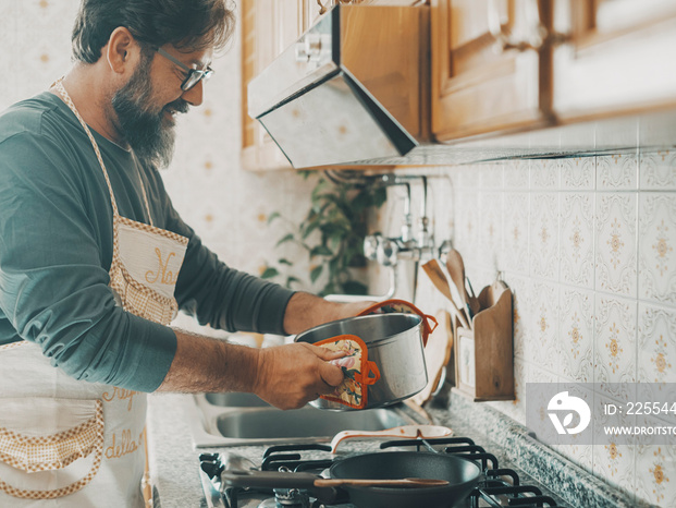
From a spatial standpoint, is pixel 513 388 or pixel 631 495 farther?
pixel 513 388

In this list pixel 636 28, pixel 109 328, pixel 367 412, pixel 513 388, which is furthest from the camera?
pixel 367 412

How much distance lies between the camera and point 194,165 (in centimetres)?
270

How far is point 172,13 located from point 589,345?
36.6 inches

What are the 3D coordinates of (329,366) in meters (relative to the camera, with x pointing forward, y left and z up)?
(1.13, 0.01, -0.18)

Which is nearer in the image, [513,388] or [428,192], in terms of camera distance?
[513,388]

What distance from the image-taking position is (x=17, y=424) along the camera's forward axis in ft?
4.08

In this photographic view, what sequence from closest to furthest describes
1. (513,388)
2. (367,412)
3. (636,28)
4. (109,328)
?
(636,28)
(109,328)
(513,388)
(367,412)

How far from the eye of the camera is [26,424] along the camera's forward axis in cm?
125

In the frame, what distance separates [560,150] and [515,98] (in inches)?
16.3

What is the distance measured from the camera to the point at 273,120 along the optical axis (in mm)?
1378

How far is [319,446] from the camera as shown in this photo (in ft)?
4.74

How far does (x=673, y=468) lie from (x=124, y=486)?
917 mm

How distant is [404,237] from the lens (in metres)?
2.01

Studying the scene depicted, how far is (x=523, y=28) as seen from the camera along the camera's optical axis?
68cm

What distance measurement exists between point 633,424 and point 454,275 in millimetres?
596

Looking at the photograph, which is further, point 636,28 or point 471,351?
point 471,351

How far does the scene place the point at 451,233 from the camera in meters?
1.87

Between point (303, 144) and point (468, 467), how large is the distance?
2.11 feet

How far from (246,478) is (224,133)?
1.86 metres

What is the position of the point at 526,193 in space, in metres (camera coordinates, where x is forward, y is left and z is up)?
(1.45, -0.38, 0.12)

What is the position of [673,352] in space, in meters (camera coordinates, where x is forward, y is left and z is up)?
(1.02, -0.48, -0.14)

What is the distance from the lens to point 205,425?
6.02 feet
